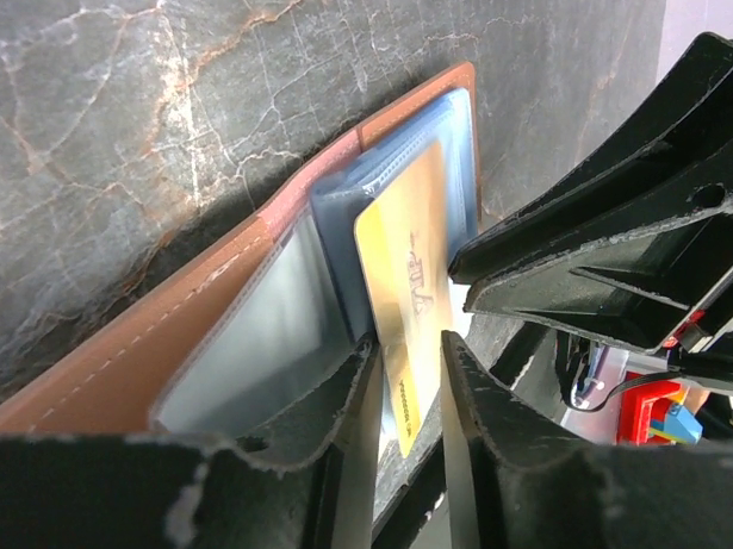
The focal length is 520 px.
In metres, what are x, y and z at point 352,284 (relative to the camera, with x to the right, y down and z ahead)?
(-0.003, 0.003, 0.134)

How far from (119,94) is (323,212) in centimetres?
4.8

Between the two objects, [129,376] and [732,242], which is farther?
[732,242]

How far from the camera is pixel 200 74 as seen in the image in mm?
102

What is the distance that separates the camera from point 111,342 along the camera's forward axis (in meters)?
0.091

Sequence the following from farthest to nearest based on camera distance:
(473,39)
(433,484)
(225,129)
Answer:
(433,484), (473,39), (225,129)

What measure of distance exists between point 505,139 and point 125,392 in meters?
0.189

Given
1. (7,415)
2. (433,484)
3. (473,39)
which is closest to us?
(7,415)

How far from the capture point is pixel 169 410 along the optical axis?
0.099m

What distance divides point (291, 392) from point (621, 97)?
0.426 metres

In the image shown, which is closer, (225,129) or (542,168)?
(225,129)

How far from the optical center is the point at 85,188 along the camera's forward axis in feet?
0.291

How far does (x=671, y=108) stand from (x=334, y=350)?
0.456ft

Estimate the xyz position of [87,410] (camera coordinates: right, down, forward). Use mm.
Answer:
(-45, 22, 88)

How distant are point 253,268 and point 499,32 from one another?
154mm

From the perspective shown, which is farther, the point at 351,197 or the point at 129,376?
the point at 351,197

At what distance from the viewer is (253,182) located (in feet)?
0.381

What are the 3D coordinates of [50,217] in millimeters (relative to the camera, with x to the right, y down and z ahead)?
(-49, -9, 85)

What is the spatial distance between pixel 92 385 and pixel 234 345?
28 mm

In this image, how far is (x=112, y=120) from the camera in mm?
90

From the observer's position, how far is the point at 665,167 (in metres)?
0.171

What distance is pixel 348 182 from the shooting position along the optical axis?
12.3 centimetres

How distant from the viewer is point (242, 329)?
111mm
